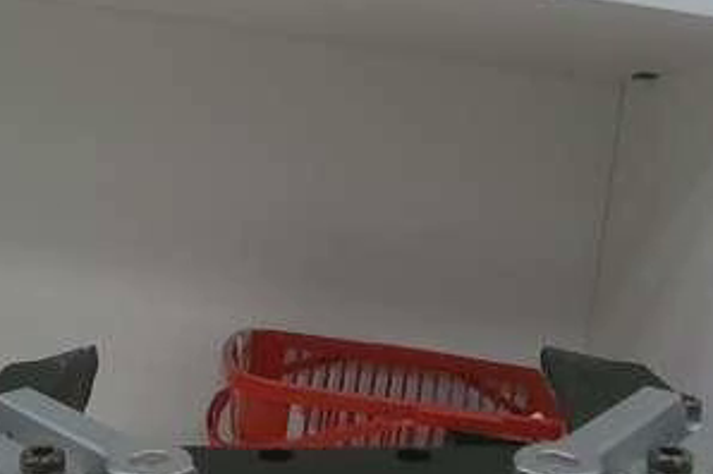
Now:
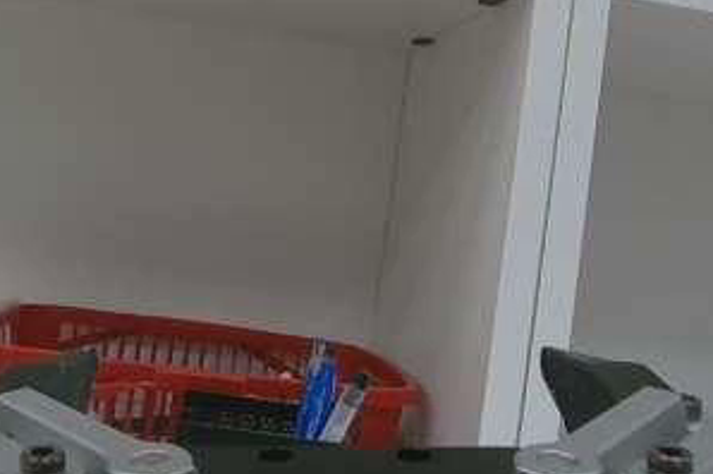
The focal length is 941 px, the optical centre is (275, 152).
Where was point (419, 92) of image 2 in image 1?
[640, 126]
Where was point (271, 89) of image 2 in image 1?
[485, 122]
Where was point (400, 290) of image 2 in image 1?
[624, 325]
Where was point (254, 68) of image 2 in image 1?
[469, 101]
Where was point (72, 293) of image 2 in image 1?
[293, 319]
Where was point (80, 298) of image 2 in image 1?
[300, 323]
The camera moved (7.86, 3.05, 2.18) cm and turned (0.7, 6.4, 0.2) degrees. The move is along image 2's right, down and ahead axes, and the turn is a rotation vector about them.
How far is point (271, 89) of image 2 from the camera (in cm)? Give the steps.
Same point in image 1: (485, 122)
Lens distortion: small
Without the rotation = (485, 122) rotated by (-0.7, -6.4, -0.2) degrees = (377, 133)
Parallax in x = 377 - 271 = 106 px
Pixels from centre = 377 - 275 = 102 px
Depth = (focal length * move right - pixels from centre * move ahead) / parallax = (941 * 7.86 - 102 * 2.18) / 106 = (7396.26 - 222.36) / 106 = 7173.9 / 106 = 67.7 cm
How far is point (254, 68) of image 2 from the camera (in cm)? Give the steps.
Same point in image 1: (469, 101)
Lens distortion: small
Without the rotation = (469, 101) rotated by (-0.7, -6.4, -0.2) degrees = (361, 113)
Parallax in x = 361 - 254 = 107 px
Pixels from centre = 361 - 275 = 86 px
Depth = (focal length * move right - pixels from centre * move ahead) / parallax = (941 * 7.86 - 86 * 2.18) / 107 = (7396.26 - 187.48) / 107 = 7208.78 / 107 = 67.4 cm
